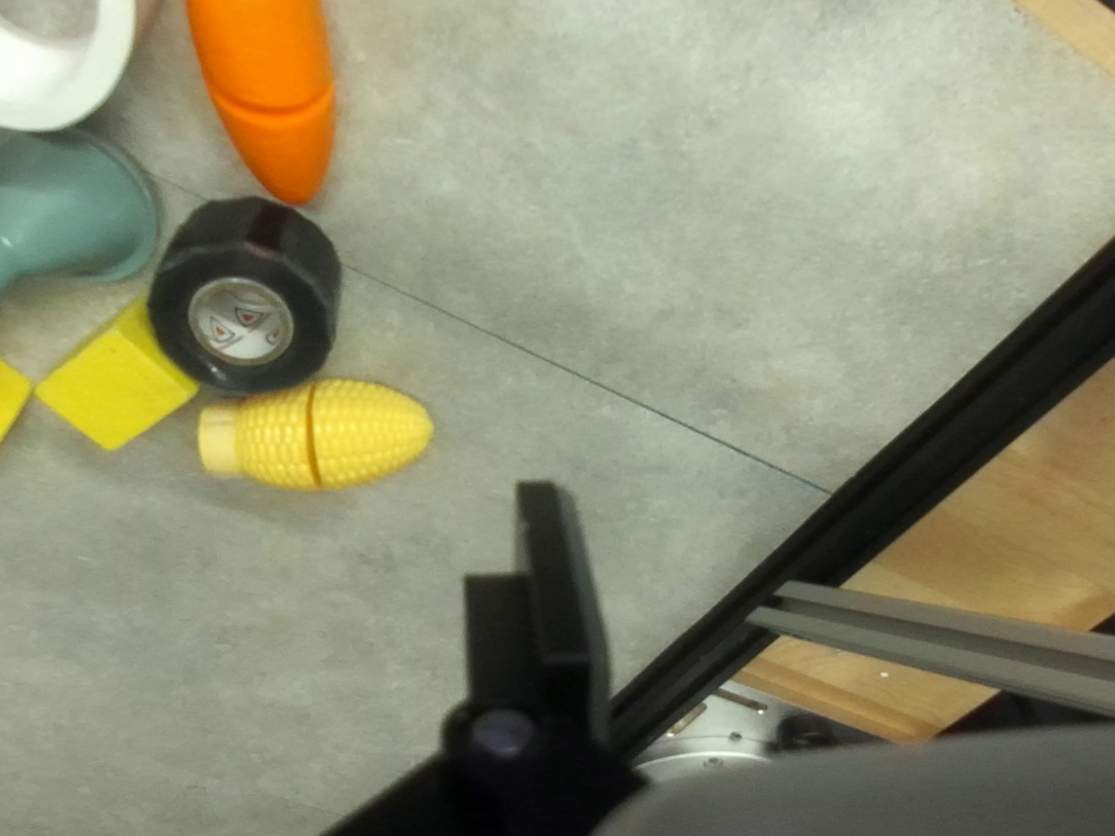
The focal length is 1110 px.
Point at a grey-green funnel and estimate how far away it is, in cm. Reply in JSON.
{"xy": [49, 219], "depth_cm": 32.0}
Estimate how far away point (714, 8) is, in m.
0.297
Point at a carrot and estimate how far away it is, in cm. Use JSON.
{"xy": [263, 72], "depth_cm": 28.1}
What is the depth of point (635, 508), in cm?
42.5
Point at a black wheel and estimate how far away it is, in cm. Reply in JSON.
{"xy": [246, 296], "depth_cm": 32.9}
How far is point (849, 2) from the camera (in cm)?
29.5
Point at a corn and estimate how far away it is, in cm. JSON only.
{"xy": [322, 435], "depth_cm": 36.2}
